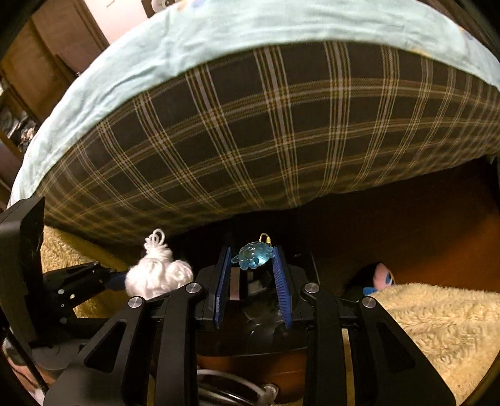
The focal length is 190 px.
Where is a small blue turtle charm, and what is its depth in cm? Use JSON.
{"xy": [254, 258], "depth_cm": 11.8}
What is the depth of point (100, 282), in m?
0.132
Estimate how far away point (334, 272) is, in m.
0.368
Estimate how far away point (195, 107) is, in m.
0.099
